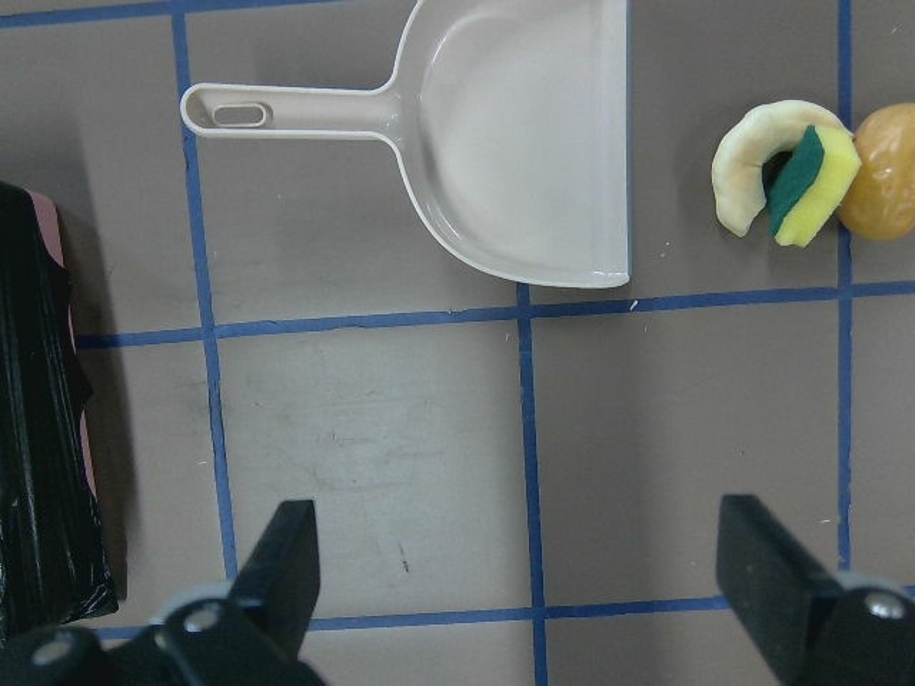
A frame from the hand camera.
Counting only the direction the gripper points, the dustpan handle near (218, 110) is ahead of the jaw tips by 28.1 cm.
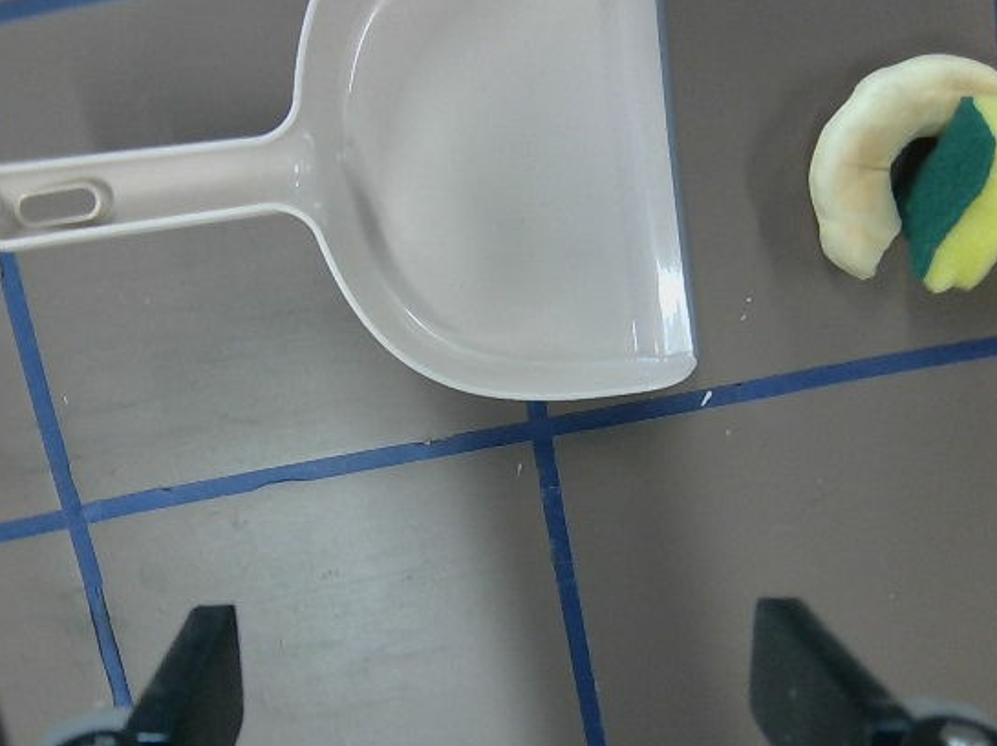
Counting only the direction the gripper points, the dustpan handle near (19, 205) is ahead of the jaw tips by 17.9 cm.
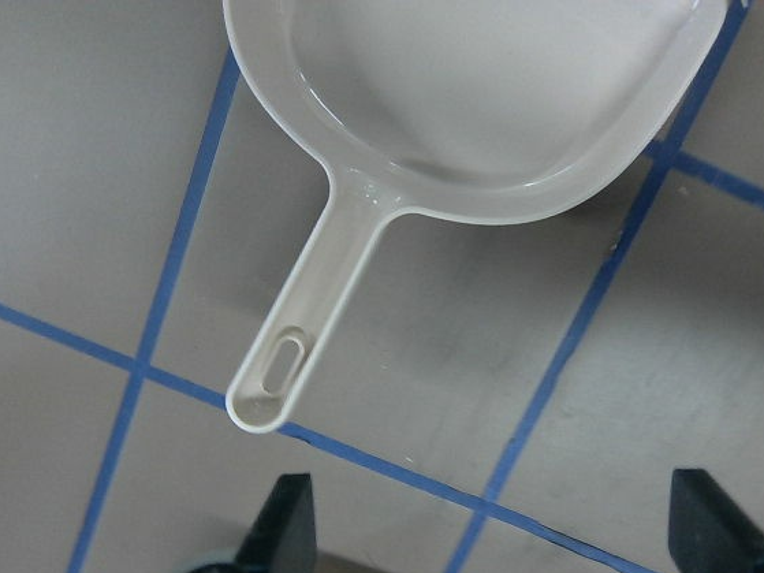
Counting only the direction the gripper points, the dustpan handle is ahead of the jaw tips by 15.0 cm.
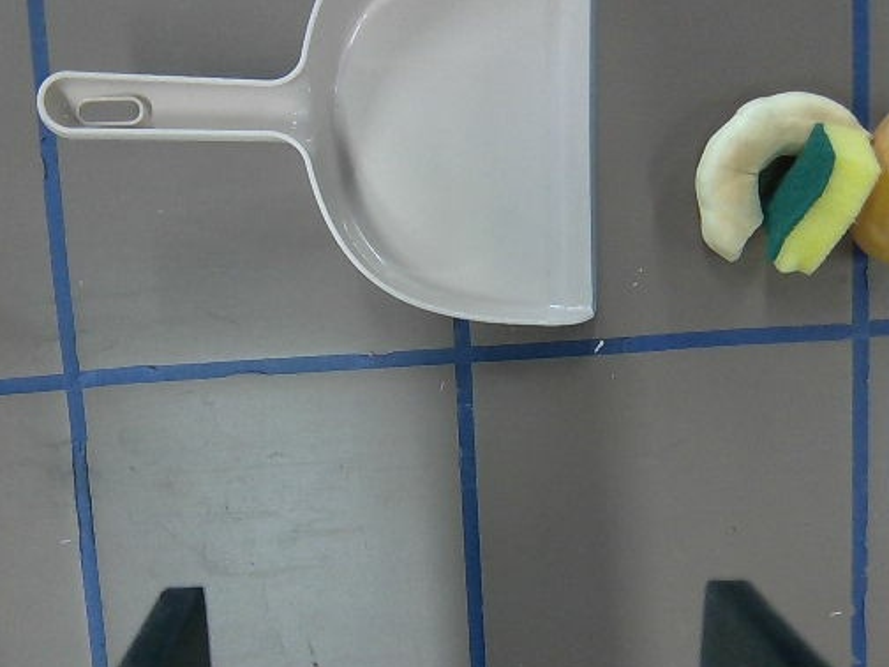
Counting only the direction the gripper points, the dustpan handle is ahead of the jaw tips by 27.8 cm.
